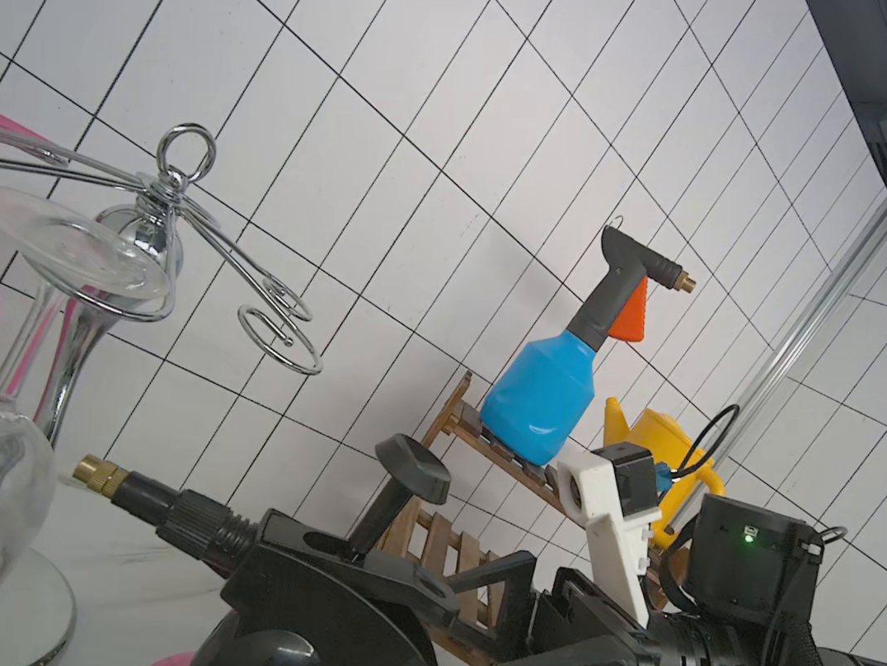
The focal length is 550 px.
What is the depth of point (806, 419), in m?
0.897
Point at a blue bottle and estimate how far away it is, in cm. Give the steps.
Pixel: (541, 395)
Endpoints: (501, 442), (653, 252)
Size in the image = √((653 − 501)² + (442 − 252)²) = 243 px
True size ≈ 23.8 cm
Depth = focal length × true size ÷ size in the image = 550 × 23.8 ÷ 243 = 53.9 cm
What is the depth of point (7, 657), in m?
0.353
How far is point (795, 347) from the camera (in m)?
0.936
